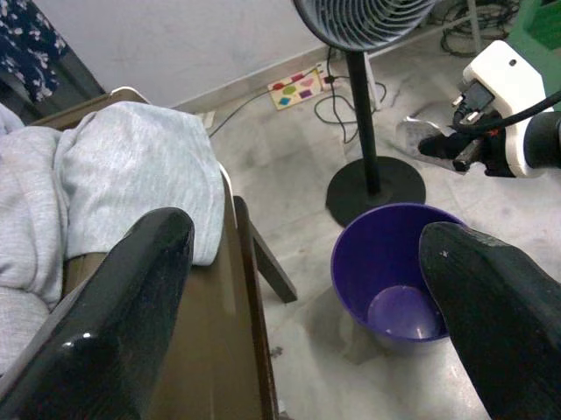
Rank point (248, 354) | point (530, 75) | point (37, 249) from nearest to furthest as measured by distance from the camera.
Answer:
point (37, 249) → point (530, 75) → point (248, 354)

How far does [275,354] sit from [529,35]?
1094mm

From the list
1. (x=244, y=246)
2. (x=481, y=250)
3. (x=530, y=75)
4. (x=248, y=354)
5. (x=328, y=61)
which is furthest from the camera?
(x=328, y=61)

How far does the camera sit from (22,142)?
0.306 meters

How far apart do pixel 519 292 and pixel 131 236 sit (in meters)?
0.079

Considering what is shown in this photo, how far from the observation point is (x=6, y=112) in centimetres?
40.1

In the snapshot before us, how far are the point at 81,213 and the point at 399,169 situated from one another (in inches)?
39.05

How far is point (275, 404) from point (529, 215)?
85.5cm

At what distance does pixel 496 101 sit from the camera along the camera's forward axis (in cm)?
27.9

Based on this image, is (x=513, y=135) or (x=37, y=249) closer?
(x=37, y=249)

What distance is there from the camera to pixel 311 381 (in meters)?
0.845

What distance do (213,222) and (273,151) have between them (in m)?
0.999

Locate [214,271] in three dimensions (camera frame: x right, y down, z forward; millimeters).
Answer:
(-71, 65, 376)

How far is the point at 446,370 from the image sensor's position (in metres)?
0.784

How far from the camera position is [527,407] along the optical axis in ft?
0.209

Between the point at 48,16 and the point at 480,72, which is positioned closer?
the point at 480,72

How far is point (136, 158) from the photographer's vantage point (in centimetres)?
31.9

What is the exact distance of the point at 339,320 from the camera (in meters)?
0.905

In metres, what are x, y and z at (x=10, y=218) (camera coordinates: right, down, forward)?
(-0.175, 0.005, 0.228)

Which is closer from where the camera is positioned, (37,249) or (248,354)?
(37,249)

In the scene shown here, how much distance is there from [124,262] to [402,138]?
40.7 cm

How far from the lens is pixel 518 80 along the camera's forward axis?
0.272m

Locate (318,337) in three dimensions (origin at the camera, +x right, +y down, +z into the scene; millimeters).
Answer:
(94, 321, 897)
